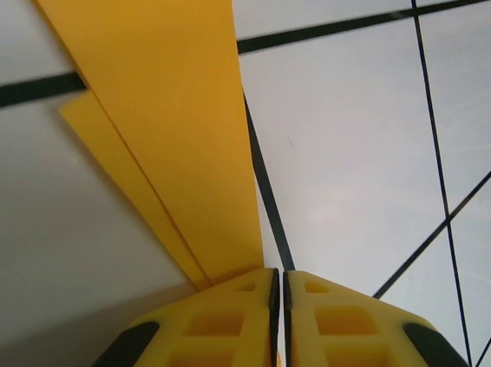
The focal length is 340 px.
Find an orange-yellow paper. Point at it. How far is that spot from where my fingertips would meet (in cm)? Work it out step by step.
Where the fingertips would meet: pixel (281, 285), depth ≈ 9.4 cm
Orange-yellow paper: pixel (83, 113), depth ≈ 6.7 cm
Forward = object depth - fingertip depth = 6.7 - 9.4 = -2.7 cm
Right of the fingertips ≈ -3.9 cm
Down from the fingertips ≈ -4.4 cm
Total distance = sqrt(forward^2 + right^2 + down^2) = sqrt((-2.7)^2 + (-3.9)^2 + (-4.4)^2) = 6.5 cm
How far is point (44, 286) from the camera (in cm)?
6.4
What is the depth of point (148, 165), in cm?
7.5
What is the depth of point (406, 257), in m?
0.15
